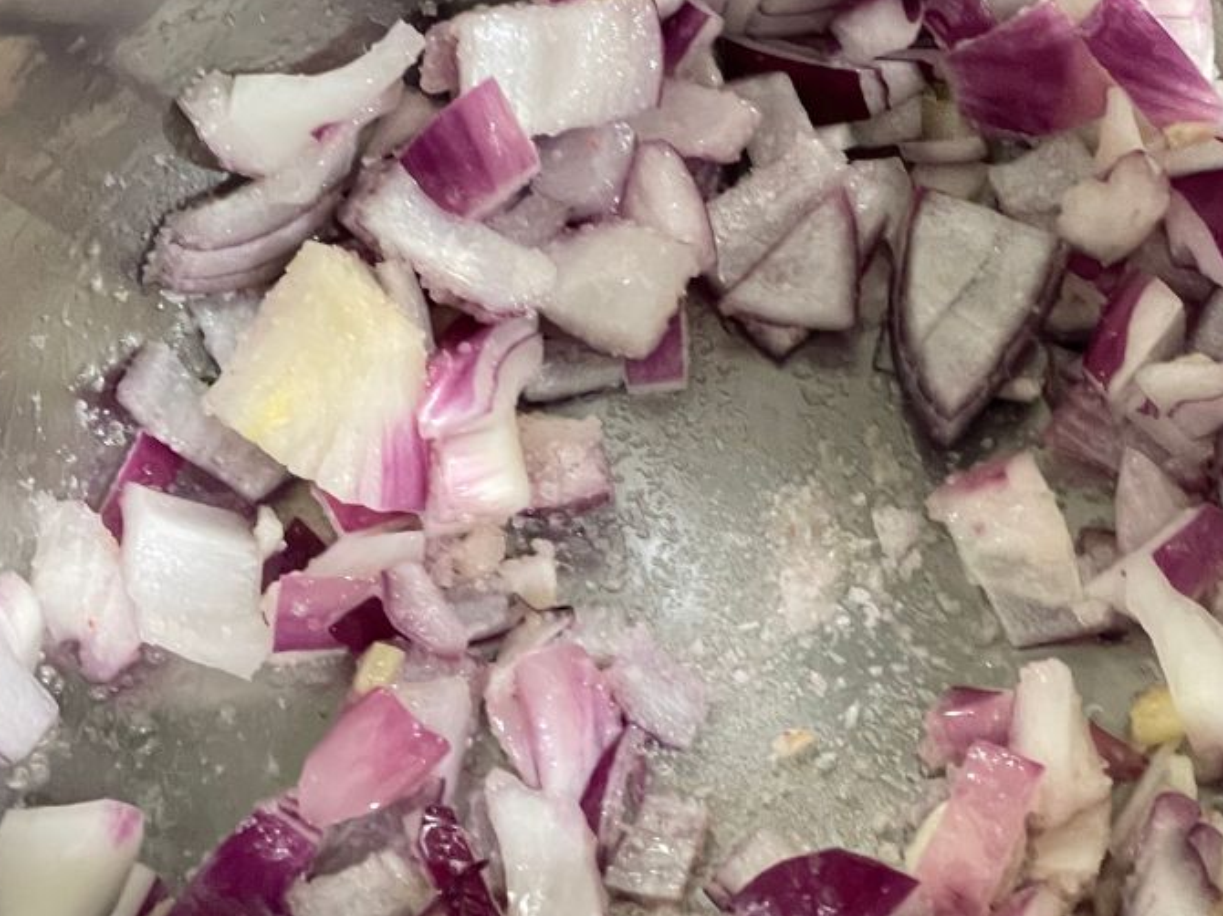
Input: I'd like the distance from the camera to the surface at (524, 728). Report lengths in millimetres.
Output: 294
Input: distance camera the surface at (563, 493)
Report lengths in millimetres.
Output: 310
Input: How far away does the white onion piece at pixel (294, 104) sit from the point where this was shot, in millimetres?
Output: 308
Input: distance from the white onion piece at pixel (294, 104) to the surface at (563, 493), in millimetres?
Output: 57
